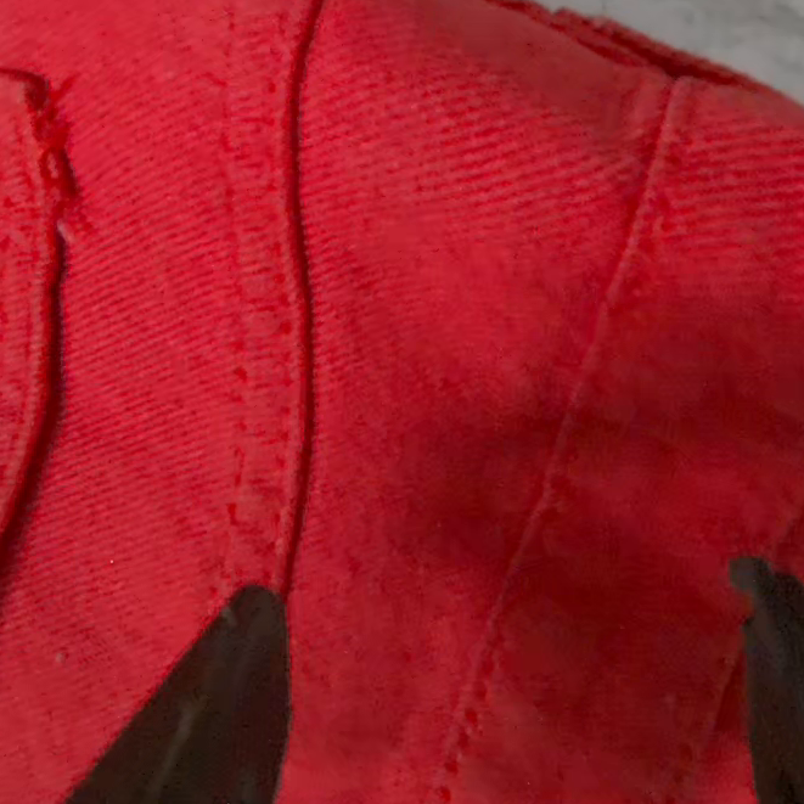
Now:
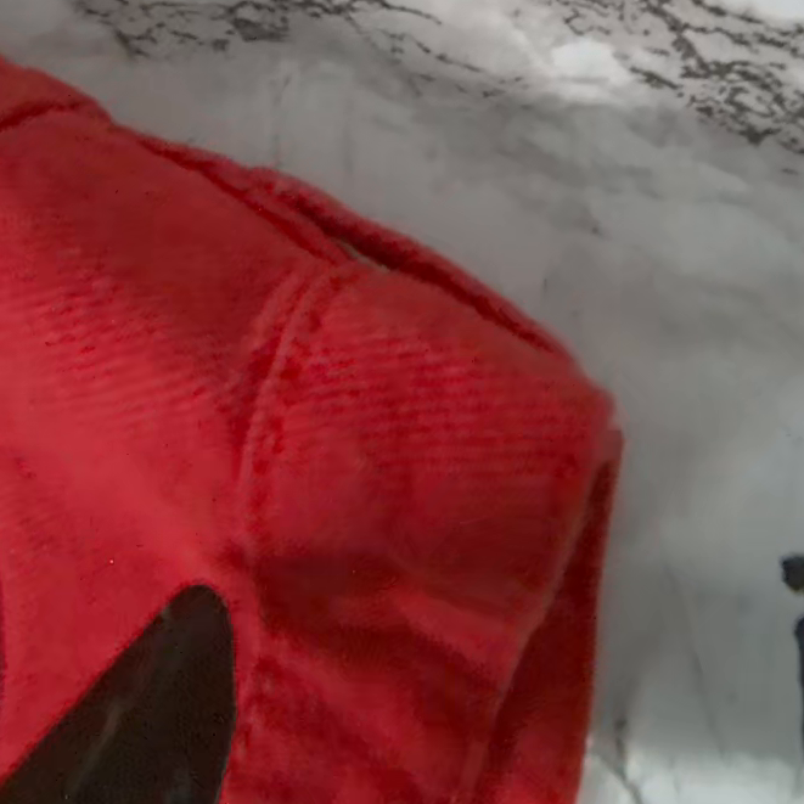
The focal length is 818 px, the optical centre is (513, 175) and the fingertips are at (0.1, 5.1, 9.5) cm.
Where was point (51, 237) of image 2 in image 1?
[434, 39]
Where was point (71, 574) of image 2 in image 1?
[384, 387]
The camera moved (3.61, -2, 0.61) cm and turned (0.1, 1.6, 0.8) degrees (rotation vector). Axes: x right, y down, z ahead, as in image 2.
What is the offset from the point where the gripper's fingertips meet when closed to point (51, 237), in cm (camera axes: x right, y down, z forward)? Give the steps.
In image 1: (434, 39)
Lens distortion: small
With the camera's turn undone = (434, 39) rotated by (-0.1, -1.6, -0.8) degrees = (409, 41)
Parallax in x = 409 - 51 = 358 px
Pixels from centre = 409 - 513 = -104 px
Depth = (focal length * move right - pixels from centre * move ahead) / parallax = (818 * 3.61 - (-104) * 0.61) / 358 = (2952.98 - (-63.44)) / 358 = 3016.42 / 358 = 8.4 cm
Right of the camera = (x - centre x) * depth / focal length = (51 - 513) * 8.4 / 818 = -4.7 cm
Down from the camera = (y - centre y) * depth / focal length = (237 - 175) * 8.4 / 818 = 0.6 cm
From the fingertips = (right, down, depth) - fingertips = (-4.7, 0.6, 8.4) - (0.1, 5.1, 9.5) = (-4.8, -4.5, -1.1) cm
Between the fingers? no
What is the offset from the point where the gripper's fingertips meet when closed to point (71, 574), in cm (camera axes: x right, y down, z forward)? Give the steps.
In image 1: (384, 387)
Lens distortion: small
With the camera's turn undone = (384, 387) rotated by (-0.1, -1.6, -0.8) degrees = (363, 391)
Parallax in x = 363 - 71 = 292 px
Pixels from centre = 363 - 513 = -150 px
Depth = (focal length * move right - pixels from centre * move ahead) / parallax = (818 * 3.61 - (-150) * 0.61) / 292 = (2952.98 - (-91.5)) / 292 = 3044.48 / 292 = 10.4 cm
Right of the camera: about -5.6 cm
Down from the camera: about 4.8 cm
From the fingertips = (right, down, depth) - fingertips = (-5.6, 4.8, 10.4) - (0.1, 5.1, 9.5) = (-5.7, -0.3, 0.9) cm
Between the fingers? no
